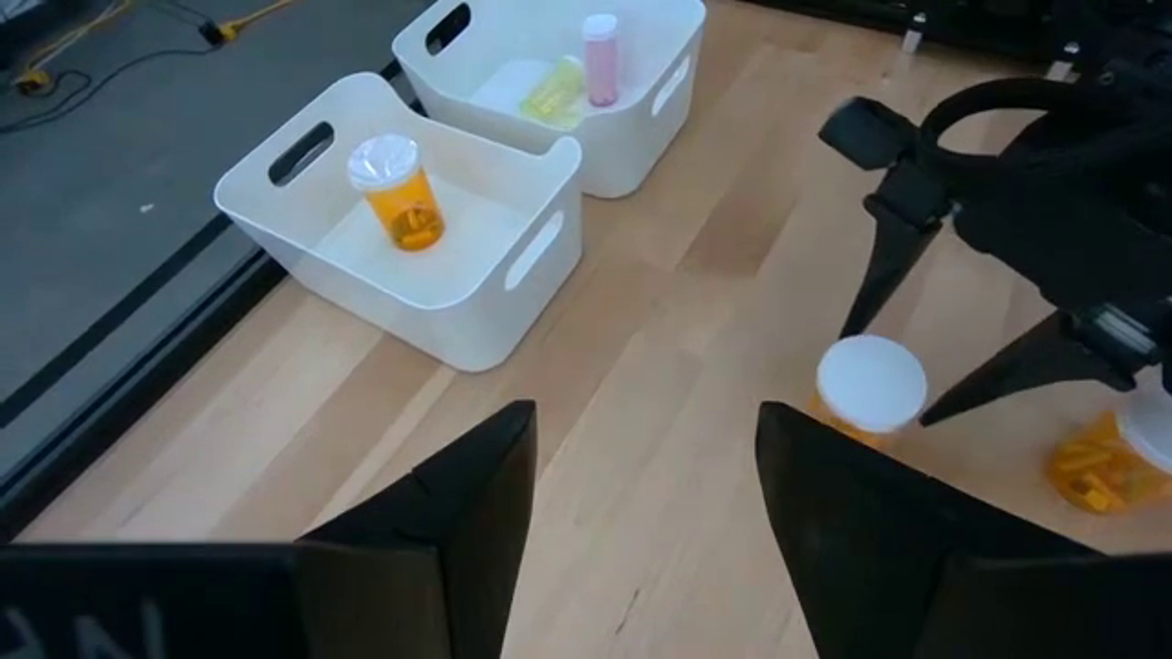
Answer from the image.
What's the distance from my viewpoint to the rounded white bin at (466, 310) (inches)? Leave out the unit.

11.8

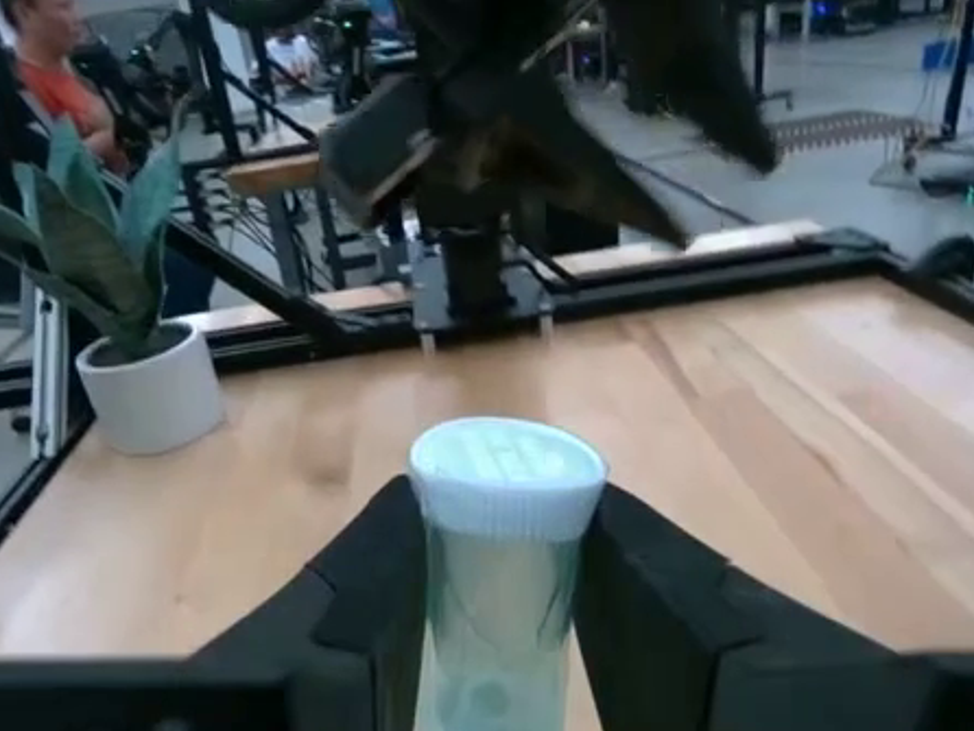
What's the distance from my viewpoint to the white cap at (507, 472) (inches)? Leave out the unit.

3.5

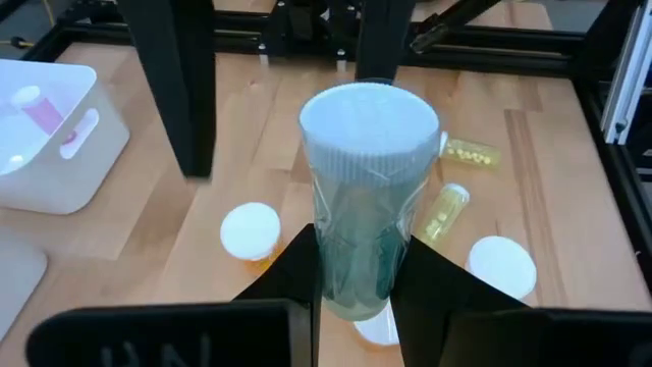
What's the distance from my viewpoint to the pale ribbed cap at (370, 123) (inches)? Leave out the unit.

2.6

